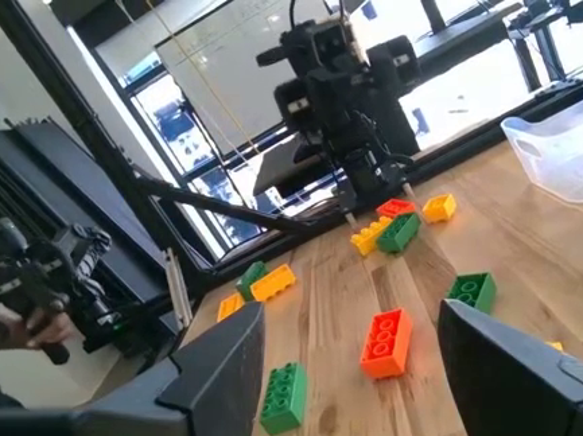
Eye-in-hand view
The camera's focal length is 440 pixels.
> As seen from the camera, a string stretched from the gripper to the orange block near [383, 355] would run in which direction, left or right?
Right.
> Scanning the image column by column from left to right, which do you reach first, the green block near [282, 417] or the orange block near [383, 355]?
The green block.
